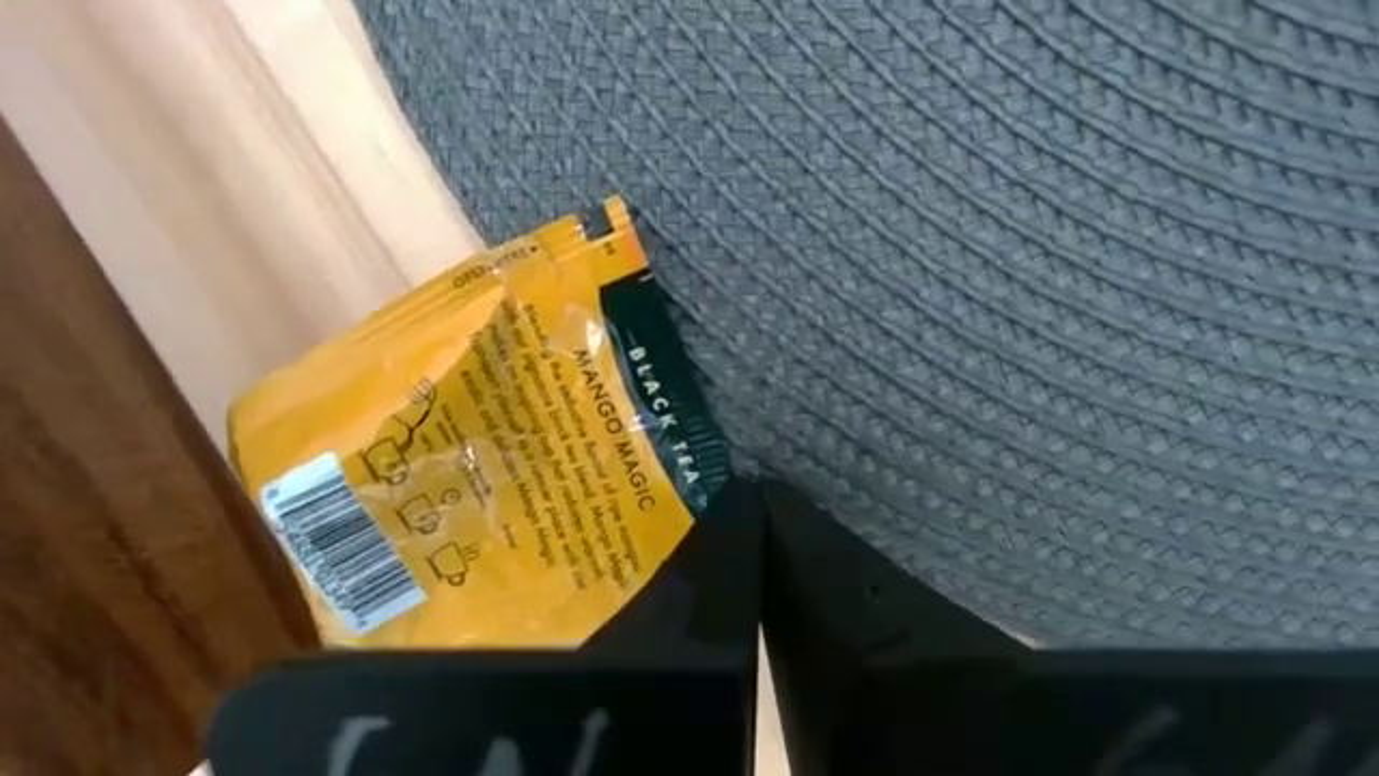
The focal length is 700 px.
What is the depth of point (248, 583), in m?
0.110
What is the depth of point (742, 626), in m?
0.063
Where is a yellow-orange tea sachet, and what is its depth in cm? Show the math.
Pixel: (479, 451)
Endpoints: (293, 568), (690, 370)
Size in the image = sqrt((690 - 293)**2 + (568 - 370)**2) = 444 px
Physical size ~ 6.5 cm
Distance from the camera = focal length * physical size / size in the image = 700 * 6.5 / 444 = 10.2 cm
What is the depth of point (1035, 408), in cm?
9.7
